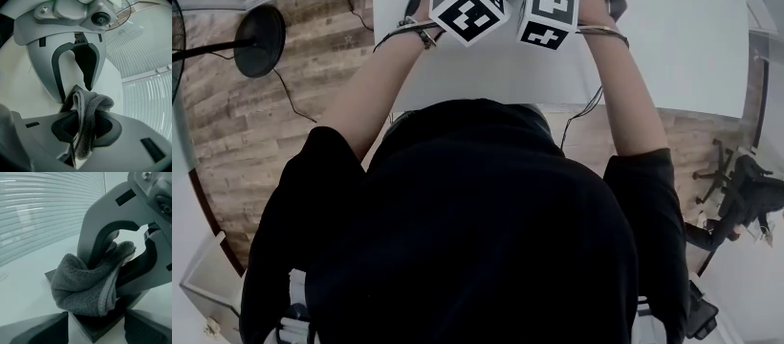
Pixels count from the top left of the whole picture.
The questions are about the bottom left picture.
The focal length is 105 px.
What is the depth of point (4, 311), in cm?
12.8
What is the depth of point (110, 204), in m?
0.097
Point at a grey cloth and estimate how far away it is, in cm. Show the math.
Position in the image: (84, 286)
Endpoints: (60, 262), (115, 282)
Size in pixels = sqrt((115 - 60)^2 + (282 - 262)^2) = 59 px
Physical size ≈ 6.7 cm
Distance = focal length * physical size / size in pixels = 105 * 6.7 / 59 = 11.9 cm
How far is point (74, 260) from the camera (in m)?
0.119
